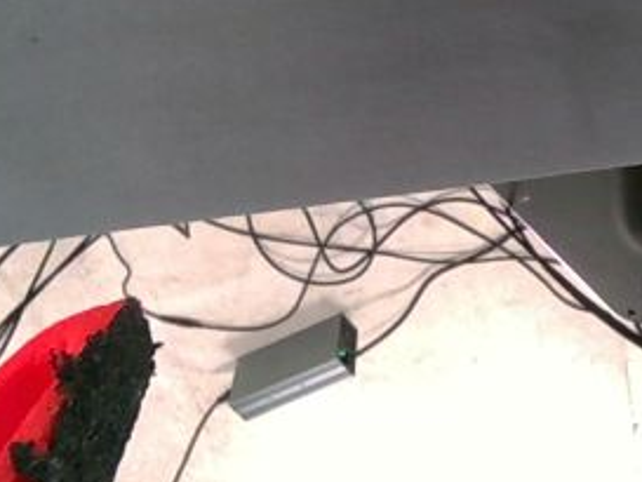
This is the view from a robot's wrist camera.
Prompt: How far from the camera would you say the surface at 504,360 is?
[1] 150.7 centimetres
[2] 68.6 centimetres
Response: 1

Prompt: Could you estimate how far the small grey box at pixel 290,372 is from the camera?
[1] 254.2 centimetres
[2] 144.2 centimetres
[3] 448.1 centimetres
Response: 2

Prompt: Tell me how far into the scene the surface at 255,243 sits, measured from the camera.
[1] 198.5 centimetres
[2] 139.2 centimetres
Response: 2

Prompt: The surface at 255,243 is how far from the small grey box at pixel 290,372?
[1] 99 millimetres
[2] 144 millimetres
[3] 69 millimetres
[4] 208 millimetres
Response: 4

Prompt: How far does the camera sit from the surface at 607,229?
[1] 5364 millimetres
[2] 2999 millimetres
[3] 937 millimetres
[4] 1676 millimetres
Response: 3

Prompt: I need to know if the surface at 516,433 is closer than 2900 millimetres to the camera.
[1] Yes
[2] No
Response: 1

